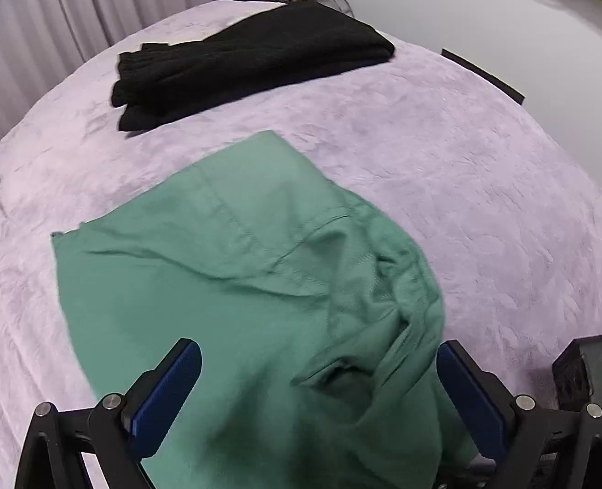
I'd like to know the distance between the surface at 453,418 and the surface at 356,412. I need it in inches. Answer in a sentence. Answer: The direct distance between the surface at 453,418 and the surface at 356,412 works out to 2.4 inches.
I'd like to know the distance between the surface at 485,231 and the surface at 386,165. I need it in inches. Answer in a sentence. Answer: The direct distance between the surface at 485,231 and the surface at 386,165 works out to 4.8 inches.
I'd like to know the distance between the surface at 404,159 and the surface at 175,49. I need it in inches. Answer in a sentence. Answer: The direct distance between the surface at 404,159 and the surface at 175,49 works out to 16.8 inches.
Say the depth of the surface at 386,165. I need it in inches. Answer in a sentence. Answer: The surface at 386,165 appears at a camera distance of 11.1 inches.
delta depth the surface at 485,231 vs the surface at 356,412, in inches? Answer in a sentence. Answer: Relative to the surface at 356,412, the surface at 485,231 is further back by 3.3 inches.
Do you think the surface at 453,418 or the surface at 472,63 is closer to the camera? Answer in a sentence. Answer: Comparing the surface at 453,418 and the surface at 472,63, the smaller distance from the camera belongs to the surface at 453,418.
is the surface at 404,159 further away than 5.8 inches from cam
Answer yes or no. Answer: Yes.
